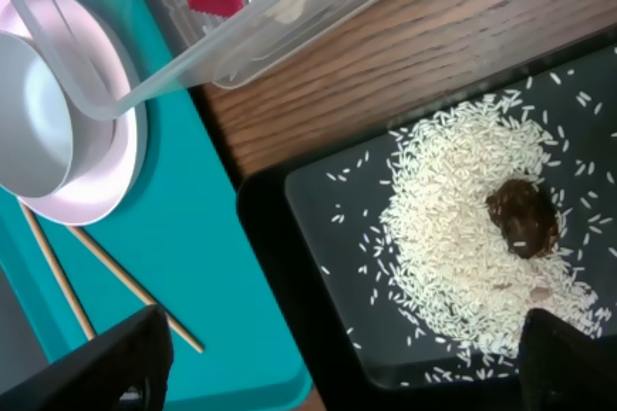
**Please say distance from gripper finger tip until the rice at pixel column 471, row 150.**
About 17.7 centimeters

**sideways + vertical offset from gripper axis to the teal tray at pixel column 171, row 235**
Left: 13.6 centimeters, down: 12.9 centimeters

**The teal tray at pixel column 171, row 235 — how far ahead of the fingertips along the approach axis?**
About 23.1 centimeters

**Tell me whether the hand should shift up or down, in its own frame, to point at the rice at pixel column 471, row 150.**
Down

